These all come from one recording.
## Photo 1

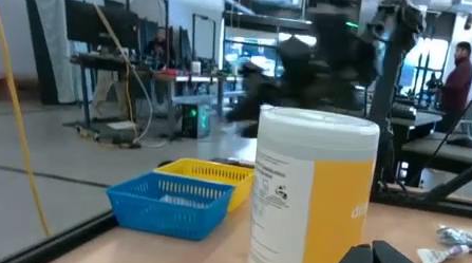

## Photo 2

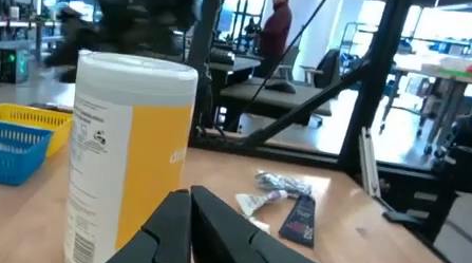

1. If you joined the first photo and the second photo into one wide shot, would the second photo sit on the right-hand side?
Yes.
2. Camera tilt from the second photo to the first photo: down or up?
Up.
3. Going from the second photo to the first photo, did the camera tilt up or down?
Up.
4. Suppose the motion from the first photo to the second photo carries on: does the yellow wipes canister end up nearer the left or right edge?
Left.
